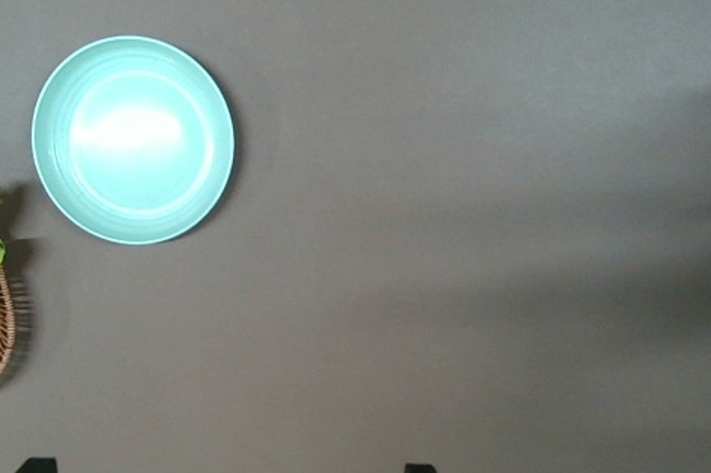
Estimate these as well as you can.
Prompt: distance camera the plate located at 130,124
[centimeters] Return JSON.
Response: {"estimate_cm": 58.0}

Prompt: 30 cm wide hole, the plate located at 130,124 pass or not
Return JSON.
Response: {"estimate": true}

